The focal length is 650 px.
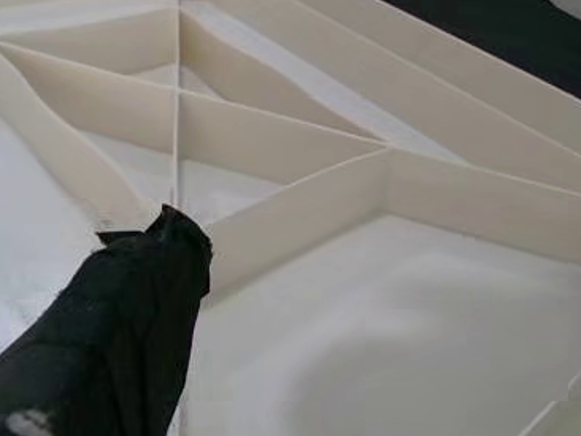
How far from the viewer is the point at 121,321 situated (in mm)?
73

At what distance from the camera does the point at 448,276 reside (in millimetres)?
239

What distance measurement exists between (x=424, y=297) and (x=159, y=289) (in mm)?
160

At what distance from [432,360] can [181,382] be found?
0.427 feet

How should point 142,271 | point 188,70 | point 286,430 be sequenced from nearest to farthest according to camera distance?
point 142,271 < point 286,430 < point 188,70

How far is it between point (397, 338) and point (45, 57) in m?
0.189

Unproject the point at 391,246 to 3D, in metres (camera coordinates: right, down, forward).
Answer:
(0.039, 0.011, 0.249)

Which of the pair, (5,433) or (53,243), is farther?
(53,243)

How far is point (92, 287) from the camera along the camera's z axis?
0.077m

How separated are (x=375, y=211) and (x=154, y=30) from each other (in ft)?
0.531

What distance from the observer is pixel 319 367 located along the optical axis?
0.199 metres

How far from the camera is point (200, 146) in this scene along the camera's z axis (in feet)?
0.915

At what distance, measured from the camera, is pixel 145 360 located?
0.080 m

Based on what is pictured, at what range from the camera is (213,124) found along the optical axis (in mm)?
274

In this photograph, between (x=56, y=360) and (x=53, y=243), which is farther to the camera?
(x=53, y=243)

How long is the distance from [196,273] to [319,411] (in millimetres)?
101

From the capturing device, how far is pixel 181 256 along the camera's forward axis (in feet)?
0.309

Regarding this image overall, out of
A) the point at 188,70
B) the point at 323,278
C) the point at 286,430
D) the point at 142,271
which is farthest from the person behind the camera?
the point at 188,70

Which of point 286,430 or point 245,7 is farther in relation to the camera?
point 245,7

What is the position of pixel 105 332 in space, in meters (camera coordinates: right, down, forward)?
(-0.019, 0.012, 0.070)

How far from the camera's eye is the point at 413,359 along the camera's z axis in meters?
0.206

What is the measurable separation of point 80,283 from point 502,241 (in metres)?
0.209

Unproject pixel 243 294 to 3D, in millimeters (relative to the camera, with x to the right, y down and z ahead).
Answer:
(-15, 25, 219)
